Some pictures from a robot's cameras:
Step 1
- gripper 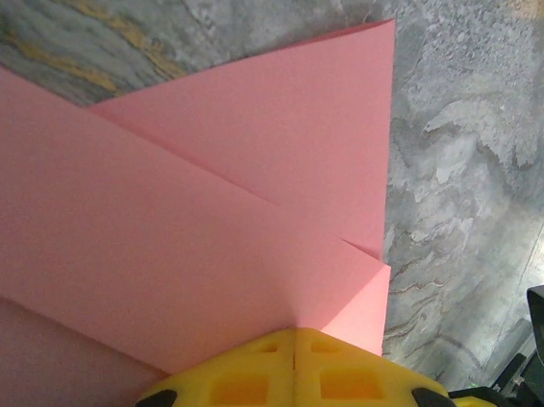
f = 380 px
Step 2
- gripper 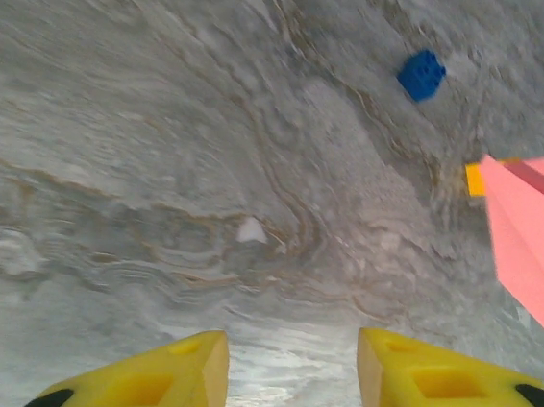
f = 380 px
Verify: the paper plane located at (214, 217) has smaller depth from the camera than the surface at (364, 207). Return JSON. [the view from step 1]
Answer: {"result": true}
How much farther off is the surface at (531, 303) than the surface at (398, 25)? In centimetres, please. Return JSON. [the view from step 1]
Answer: {"result_cm": 9.6}
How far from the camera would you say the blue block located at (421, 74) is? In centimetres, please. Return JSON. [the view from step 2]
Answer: {"result_cm": 32.2}
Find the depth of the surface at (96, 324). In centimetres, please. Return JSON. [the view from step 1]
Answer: {"result_cm": 5.6}
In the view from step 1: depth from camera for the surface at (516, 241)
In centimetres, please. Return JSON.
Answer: {"result_cm": 21.8}
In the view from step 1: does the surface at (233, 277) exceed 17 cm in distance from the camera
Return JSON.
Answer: {"result": false}
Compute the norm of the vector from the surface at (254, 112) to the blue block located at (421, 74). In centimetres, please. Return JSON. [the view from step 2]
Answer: {"result_cm": 15.9}
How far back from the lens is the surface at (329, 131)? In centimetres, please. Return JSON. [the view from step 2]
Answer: {"result_cm": 29.9}
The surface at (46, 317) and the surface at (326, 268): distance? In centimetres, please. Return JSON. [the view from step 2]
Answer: {"result_cm": 18.6}
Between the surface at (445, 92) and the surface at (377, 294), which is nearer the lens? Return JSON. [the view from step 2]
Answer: {"result": "surface at (377, 294)"}
